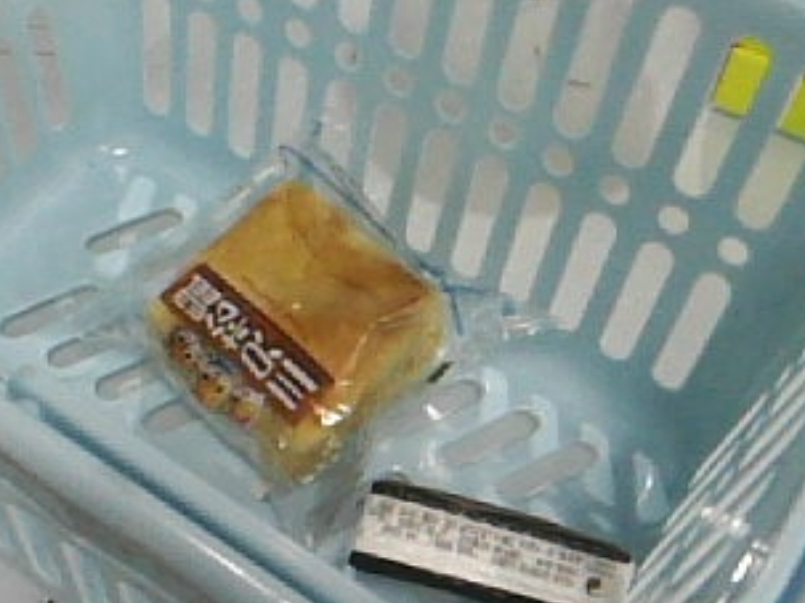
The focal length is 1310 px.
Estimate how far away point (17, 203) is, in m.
0.48
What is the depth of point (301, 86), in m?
0.44
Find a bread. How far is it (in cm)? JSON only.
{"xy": [298, 325], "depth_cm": 39.3}
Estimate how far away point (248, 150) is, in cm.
47.7
